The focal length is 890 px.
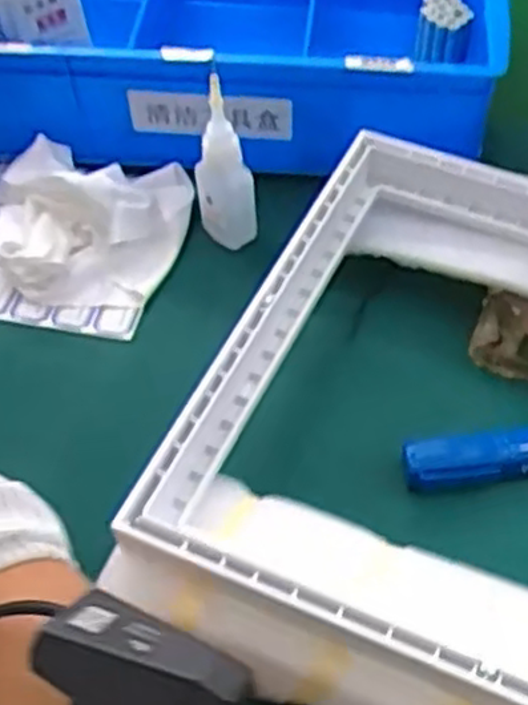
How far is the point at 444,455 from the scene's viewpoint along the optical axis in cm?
44.6

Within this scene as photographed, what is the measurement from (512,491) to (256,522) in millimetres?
144

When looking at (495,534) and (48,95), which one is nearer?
(495,534)

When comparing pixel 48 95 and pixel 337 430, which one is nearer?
pixel 337 430

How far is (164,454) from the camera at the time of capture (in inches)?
15.42

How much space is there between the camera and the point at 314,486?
44.5 cm

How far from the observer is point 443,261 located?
50.2 centimetres

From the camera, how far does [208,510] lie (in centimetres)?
40.7

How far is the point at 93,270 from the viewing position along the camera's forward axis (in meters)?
0.543

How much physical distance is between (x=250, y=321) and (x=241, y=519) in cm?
9.6

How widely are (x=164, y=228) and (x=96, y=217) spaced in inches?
1.59

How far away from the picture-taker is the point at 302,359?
472 mm

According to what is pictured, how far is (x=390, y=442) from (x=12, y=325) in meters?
0.230

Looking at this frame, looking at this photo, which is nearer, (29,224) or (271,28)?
(29,224)

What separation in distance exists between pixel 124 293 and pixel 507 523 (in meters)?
0.255

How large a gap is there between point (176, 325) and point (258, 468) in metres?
0.126

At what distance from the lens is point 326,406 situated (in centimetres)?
47.0

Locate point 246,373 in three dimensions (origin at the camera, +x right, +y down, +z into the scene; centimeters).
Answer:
(-0.8, 1.0, 43.7)

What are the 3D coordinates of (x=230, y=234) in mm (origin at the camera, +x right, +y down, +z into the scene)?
(-20, -73, 560)

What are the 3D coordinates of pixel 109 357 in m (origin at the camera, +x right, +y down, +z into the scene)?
(-0.090, 0.003, 0.527)

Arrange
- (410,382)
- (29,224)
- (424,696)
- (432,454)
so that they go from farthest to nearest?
(29,224) > (410,382) > (432,454) > (424,696)

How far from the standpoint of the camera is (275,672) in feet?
1.217

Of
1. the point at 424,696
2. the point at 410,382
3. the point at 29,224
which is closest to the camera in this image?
the point at 424,696
